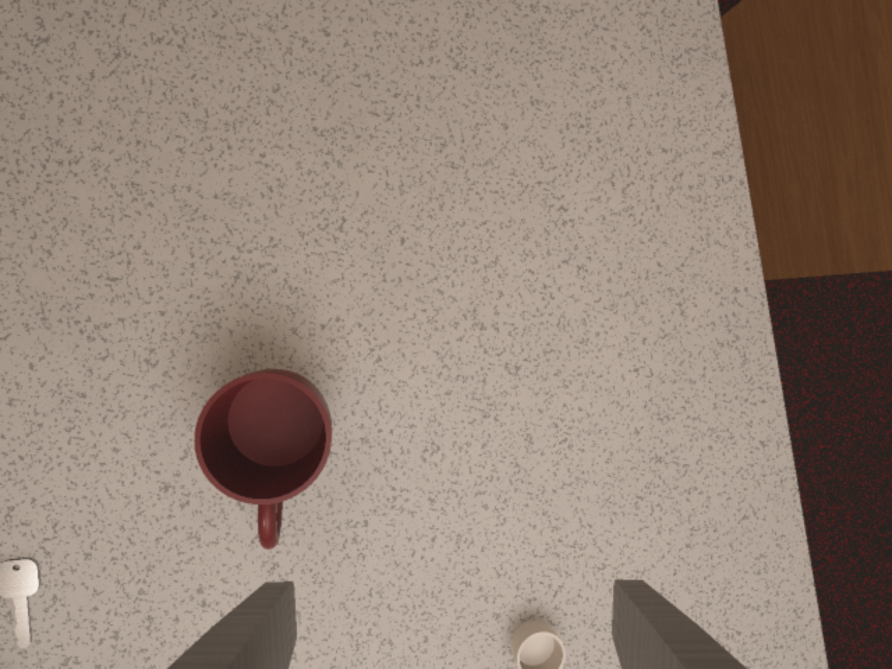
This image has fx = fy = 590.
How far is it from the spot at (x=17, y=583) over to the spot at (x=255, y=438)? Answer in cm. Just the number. 16.1
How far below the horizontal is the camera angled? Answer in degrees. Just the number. 80
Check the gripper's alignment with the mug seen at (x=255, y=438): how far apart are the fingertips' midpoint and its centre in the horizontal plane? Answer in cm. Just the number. 6.7
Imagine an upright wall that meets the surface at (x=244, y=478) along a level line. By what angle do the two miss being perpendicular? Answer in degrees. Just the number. 87
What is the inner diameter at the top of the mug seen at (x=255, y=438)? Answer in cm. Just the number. 6.5
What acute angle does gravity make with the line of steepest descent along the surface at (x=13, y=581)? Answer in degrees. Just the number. 90
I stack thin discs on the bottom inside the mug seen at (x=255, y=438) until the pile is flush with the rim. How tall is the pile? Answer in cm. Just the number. 5.6
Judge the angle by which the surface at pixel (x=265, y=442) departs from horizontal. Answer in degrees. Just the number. 0
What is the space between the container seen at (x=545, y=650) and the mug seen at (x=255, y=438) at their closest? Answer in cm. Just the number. 17.5
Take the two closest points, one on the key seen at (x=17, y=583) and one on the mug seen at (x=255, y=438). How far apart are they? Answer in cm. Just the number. 13.1
